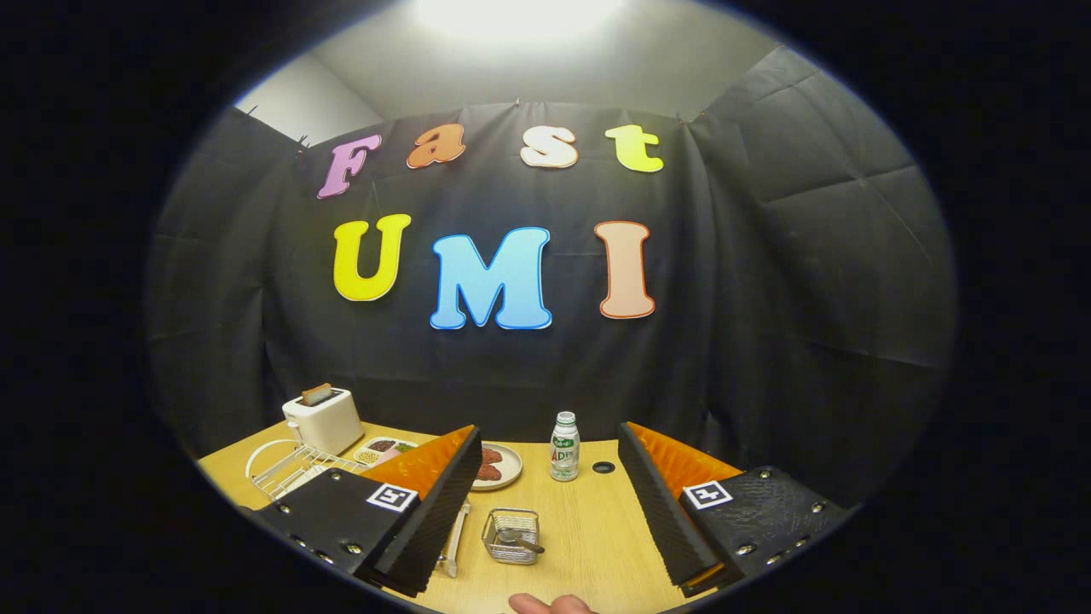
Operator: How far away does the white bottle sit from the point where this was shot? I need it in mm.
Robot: 500 mm
